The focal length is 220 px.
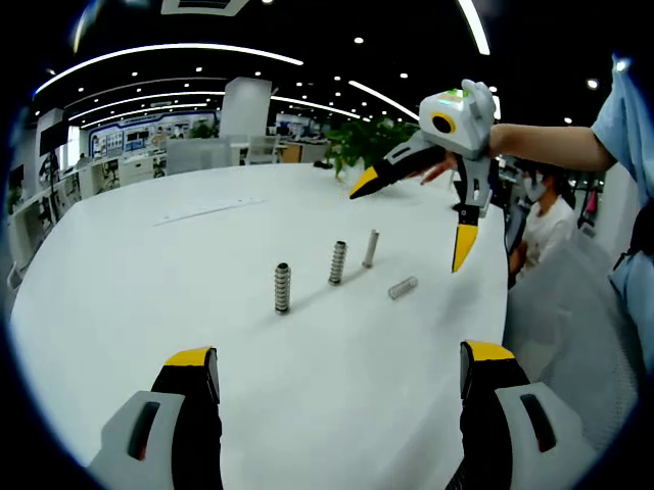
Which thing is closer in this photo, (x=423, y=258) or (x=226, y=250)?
(x=226, y=250)

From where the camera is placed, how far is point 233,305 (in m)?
0.218

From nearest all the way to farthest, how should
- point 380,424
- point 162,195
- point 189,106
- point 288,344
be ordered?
point 380,424 → point 288,344 → point 162,195 → point 189,106

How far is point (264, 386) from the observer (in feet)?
0.473

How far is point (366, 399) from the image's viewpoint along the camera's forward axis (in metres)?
0.147

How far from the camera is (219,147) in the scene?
1128 mm

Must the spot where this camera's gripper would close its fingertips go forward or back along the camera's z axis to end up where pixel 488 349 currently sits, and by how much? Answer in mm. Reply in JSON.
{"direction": "back", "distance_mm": 37}

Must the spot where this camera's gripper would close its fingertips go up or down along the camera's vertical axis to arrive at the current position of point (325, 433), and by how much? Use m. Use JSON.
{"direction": "down", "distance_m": 0.079}

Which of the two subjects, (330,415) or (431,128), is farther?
(431,128)

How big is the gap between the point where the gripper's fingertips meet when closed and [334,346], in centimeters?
8.8

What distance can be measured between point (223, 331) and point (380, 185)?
9.81 inches

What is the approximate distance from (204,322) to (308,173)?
0.909 meters

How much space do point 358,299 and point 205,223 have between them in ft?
1.103

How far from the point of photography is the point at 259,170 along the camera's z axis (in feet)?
2.962

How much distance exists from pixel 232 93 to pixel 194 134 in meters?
3.043

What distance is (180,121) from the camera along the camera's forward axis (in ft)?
13.985

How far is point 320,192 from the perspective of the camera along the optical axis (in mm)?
692

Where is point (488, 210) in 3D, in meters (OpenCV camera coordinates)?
(0.922, -0.222, 1.070)

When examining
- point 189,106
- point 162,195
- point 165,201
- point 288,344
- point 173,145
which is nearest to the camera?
point 288,344

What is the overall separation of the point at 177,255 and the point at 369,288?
296mm

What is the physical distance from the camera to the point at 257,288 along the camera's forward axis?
0.822 ft

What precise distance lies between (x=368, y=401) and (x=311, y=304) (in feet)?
0.421

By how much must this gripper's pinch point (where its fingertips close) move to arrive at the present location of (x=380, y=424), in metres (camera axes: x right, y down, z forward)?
(0.031, 0.081, 0.010)

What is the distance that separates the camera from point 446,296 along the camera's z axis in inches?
11.42

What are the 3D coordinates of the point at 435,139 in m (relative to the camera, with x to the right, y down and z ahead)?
(0.114, -0.125, 0.210)

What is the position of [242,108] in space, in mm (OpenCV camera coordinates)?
(-2408, -3539, 4315)

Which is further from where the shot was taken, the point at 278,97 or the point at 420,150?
the point at 278,97
